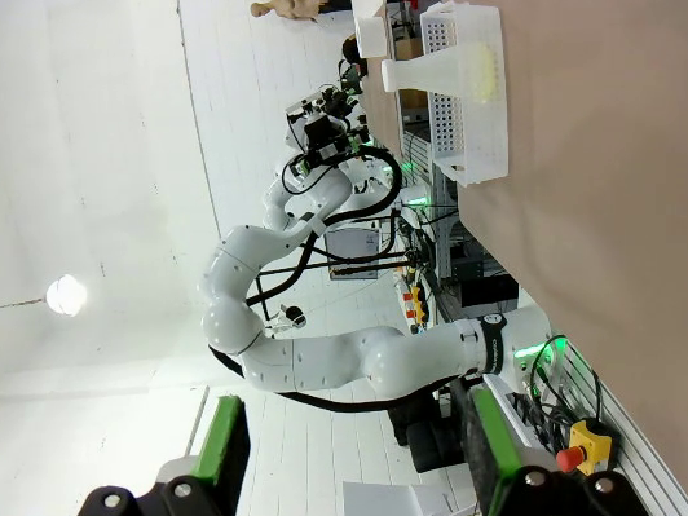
(1) What's the z-distance of the yellow liquid at pixel (481, 67) from the camera?
Solution: 0.63 m
(2) What's the z-distance of the brown desk at pixel (647, 225) from the camera?
Solution: 0.37 m
(3) What's the z-distance of the surface at (184, 176) from the camera?
Solution: 4.04 m
(4) What's the z-distance of the surface at (433, 349) from the camera?
Solution: 0.87 m
(5) What's the z-distance of the surface at (536, 272) from the camera?
Solution: 0.65 m
(6) What's the z-distance of the surface at (427, 175) from the camera?
Solution: 1.97 m
(7) Between the surface at (417, 308) and the surface at (389, 424), which is further from where the shot was taken?
Solution: the surface at (389, 424)
